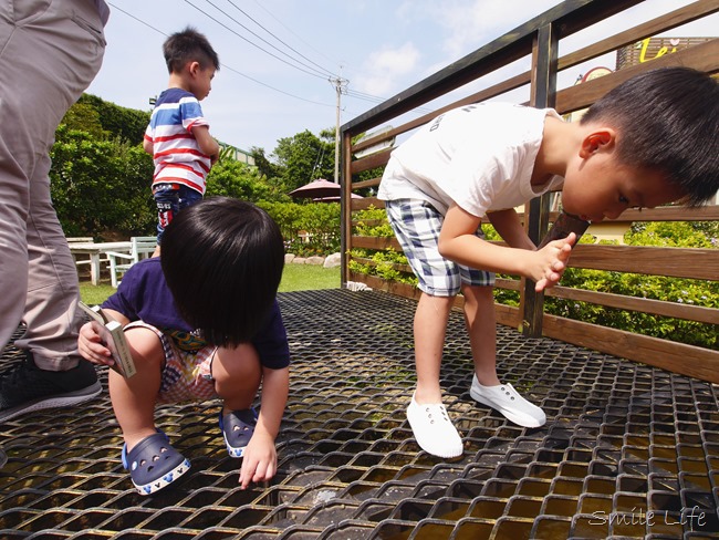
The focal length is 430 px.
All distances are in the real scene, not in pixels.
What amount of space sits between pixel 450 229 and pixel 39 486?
1210mm

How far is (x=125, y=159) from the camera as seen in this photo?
842cm

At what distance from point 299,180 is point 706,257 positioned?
3012cm

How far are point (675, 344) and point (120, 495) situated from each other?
81.9 inches

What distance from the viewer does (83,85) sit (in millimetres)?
1447

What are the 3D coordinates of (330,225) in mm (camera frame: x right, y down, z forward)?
(-696, -1064, 10148)

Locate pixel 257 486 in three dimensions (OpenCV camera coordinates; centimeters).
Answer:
(-25, 52, 104)

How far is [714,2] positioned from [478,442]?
182 cm

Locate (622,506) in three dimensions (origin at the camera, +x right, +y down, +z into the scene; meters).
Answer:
(0.75, 0.67, 1.21)

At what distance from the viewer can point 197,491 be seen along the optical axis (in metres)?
0.98

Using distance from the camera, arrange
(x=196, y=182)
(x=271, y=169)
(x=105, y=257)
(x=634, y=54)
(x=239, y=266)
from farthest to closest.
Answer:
(x=271, y=169)
(x=105, y=257)
(x=634, y=54)
(x=196, y=182)
(x=239, y=266)

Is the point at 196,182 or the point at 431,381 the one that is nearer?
the point at 431,381

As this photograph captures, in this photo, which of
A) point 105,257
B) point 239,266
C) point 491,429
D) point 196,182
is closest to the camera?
point 239,266

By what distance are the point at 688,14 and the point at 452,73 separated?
1365 millimetres

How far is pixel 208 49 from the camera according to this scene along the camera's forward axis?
2.66 meters

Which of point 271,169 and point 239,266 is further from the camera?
point 271,169

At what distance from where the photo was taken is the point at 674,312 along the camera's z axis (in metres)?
1.82

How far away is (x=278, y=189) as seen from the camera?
2628 centimetres

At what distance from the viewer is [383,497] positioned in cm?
101

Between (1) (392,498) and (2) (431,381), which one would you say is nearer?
(1) (392,498)

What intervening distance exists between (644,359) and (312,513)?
5.62 ft

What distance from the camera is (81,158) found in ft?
24.5

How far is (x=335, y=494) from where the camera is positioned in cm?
102
